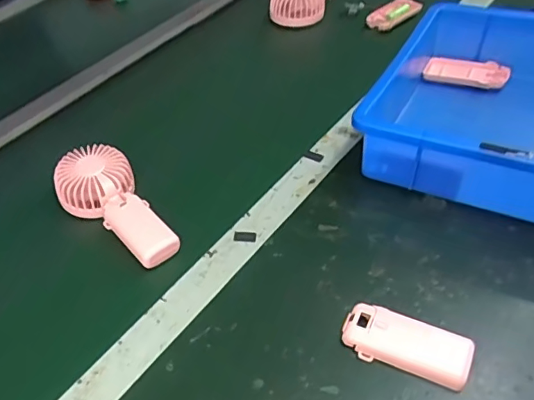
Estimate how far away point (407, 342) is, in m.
0.401
